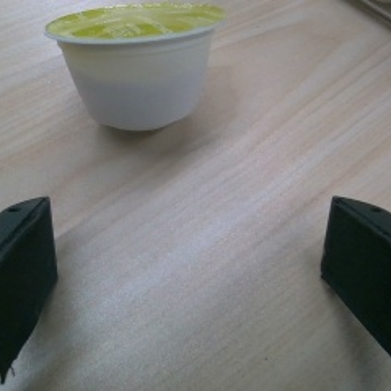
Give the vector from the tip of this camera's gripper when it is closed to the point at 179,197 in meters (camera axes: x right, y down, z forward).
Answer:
(-0.002, -0.007, 0.005)

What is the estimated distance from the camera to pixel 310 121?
5.56 inches

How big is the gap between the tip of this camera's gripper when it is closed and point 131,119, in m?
0.037

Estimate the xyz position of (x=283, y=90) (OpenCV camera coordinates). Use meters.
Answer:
(0.035, -0.043, 0.148)

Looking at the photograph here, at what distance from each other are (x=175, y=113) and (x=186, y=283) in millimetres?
55

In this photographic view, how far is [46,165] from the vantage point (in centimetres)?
12.0

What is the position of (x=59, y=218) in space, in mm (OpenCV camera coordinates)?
(-44, 8, 111)

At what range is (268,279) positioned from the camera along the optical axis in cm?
10.9

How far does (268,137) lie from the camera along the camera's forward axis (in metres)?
0.135

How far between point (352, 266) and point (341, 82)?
9.5 centimetres

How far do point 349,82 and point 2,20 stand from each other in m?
0.156

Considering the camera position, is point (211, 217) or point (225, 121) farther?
point (225, 121)

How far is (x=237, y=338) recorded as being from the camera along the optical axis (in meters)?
0.100

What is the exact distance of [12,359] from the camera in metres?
0.065

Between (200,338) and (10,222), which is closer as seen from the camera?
(10,222)

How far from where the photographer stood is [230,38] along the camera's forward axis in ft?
0.527

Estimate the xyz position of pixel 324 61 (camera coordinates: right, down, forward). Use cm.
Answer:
(5.5, -5.8, 15.9)

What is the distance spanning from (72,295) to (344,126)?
0.379ft

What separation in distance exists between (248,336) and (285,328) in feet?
0.036

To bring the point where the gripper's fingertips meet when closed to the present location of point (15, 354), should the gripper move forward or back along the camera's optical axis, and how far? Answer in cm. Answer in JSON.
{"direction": "back", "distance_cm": 4.8}

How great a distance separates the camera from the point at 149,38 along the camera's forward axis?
0.093 meters

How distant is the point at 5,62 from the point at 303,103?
0.124m

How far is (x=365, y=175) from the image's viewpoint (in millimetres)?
131

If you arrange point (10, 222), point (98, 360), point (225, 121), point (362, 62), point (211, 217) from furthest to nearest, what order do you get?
point (362, 62) → point (225, 121) → point (211, 217) → point (98, 360) → point (10, 222)

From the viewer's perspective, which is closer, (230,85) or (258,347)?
(258,347)

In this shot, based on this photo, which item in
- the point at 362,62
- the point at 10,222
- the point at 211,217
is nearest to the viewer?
the point at 10,222

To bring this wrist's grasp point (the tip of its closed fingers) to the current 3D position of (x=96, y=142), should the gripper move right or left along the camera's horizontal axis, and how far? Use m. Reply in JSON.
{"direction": "left", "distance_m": 0.033}
